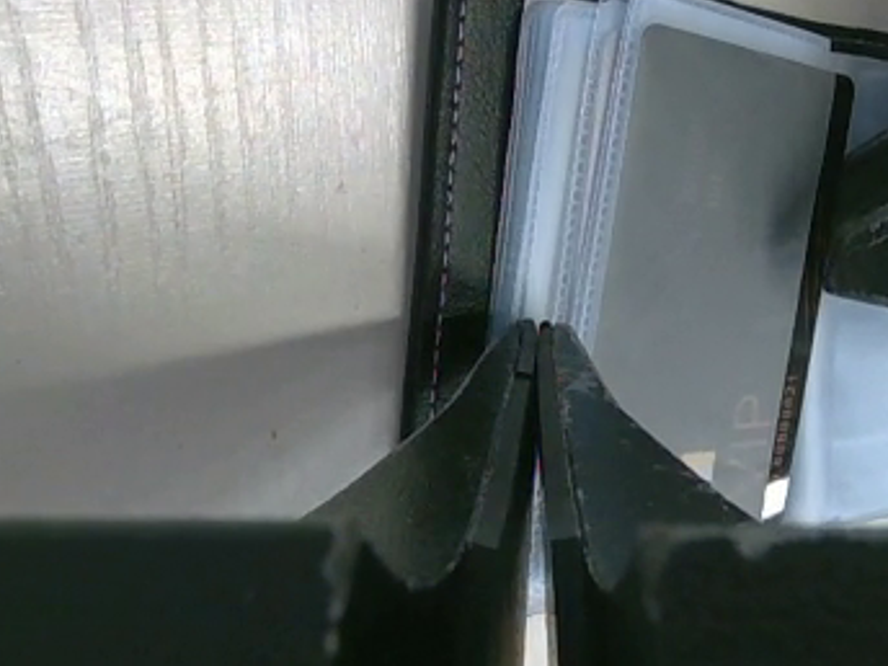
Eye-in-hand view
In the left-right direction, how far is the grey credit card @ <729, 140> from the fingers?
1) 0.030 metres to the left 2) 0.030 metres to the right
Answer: 2
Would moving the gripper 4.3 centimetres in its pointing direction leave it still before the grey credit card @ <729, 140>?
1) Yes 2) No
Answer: 2
